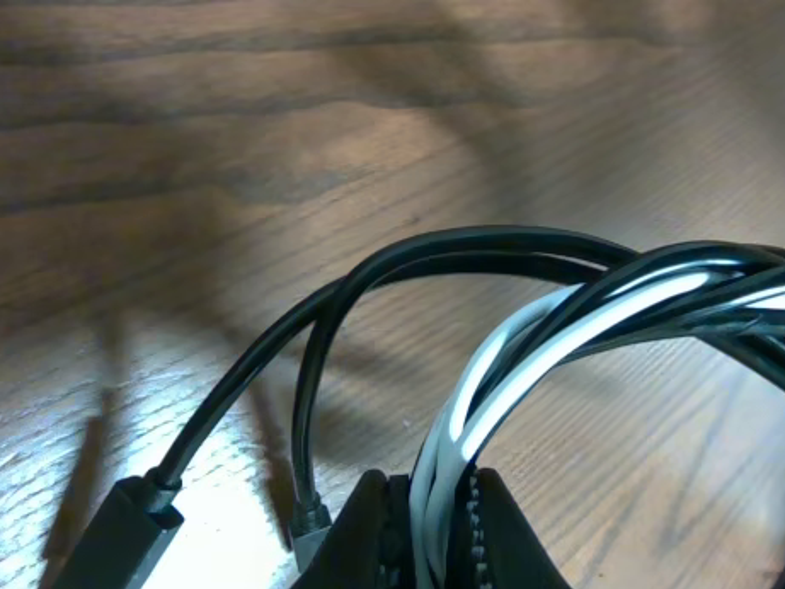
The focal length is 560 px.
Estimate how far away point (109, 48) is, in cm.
10.9
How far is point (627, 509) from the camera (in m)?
0.25
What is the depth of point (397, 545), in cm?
6.6
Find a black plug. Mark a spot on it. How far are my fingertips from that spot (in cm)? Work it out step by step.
Where the fingertips would meet: at (427, 502), depth ~ 9.5 cm
Black plug: at (128, 535), depth ~ 11.0 cm
Ahead = object depth - fingertip depth = 11.0 - 9.5 = 1.5 cm
Right of the fingertips ~ -6.0 cm
Down from the fingertips ~ 1.2 cm
Straight-line distance = sqrt(ahead**2 + right**2 + down**2) = sqrt(1.5**2 + (-6.0)**2 + 1.2**2) = 6.3 cm
